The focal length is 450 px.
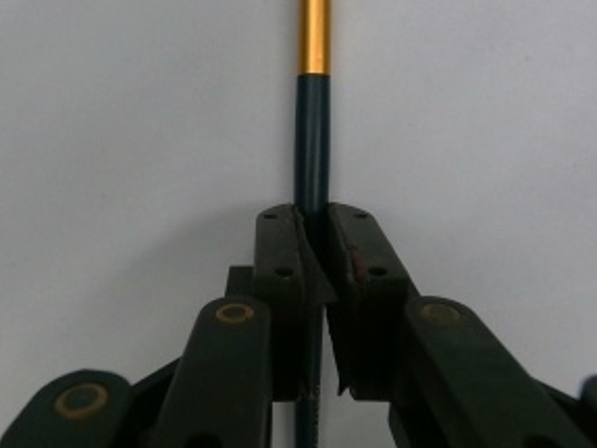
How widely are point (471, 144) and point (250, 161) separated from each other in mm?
52

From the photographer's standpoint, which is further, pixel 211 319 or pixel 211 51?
pixel 211 51

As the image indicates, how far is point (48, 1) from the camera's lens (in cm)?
9.9

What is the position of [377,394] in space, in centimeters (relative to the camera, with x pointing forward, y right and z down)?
(7.7, 1.3, 2.9)

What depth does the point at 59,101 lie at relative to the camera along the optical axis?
0.333ft

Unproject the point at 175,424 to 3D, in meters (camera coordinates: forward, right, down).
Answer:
(0.048, -0.013, 0.021)

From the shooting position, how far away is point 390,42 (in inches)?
4.15

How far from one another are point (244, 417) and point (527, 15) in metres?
0.11

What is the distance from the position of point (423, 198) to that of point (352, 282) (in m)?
0.04

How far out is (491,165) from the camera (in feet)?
0.36

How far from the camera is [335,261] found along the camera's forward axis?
0.09m

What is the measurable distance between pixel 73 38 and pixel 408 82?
0.08 m

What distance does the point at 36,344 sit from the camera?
10.8cm

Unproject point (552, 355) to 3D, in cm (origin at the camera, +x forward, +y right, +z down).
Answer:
(11.7, 6.3, 3.3)

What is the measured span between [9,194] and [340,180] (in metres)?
0.08

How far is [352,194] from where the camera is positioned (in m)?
0.11

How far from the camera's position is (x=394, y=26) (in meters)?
0.10

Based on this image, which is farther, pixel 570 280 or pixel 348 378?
pixel 570 280

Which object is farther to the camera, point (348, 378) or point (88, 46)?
point (88, 46)

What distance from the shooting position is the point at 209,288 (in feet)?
0.36
